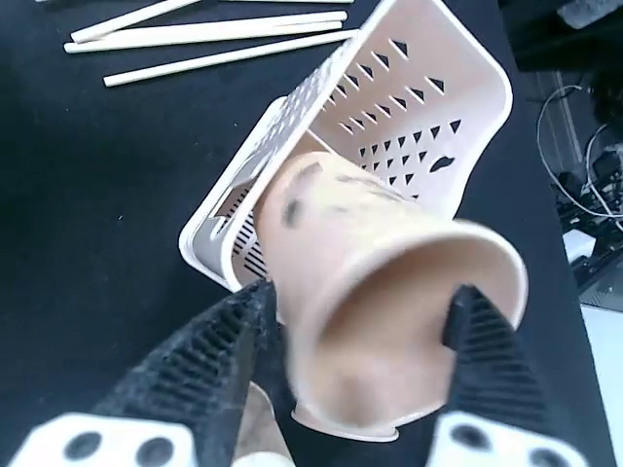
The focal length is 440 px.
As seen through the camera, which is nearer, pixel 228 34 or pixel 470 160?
pixel 470 160

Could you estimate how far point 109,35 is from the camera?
0.29 meters

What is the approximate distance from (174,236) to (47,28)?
0.15 meters

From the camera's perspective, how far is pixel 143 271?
0.30 meters

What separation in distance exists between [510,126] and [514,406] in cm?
40.1

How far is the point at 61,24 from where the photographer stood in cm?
27.6

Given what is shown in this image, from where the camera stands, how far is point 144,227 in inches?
11.65

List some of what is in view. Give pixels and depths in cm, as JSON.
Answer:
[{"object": "basket", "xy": [409, 88], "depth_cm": 24.8}]

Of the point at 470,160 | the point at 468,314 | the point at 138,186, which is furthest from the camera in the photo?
the point at 138,186

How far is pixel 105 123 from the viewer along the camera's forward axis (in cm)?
28.6

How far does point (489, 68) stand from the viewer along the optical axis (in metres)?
0.20

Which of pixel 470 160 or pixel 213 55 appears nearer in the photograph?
pixel 470 160

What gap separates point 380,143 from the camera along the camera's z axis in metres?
0.29

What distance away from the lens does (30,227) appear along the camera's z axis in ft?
0.89

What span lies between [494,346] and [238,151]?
252mm

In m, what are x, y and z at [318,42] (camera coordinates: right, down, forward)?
(0.010, -0.144, 0.347)

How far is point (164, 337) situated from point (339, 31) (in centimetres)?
26.8

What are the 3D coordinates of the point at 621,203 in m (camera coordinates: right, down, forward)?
(1.028, -0.075, 1.442)
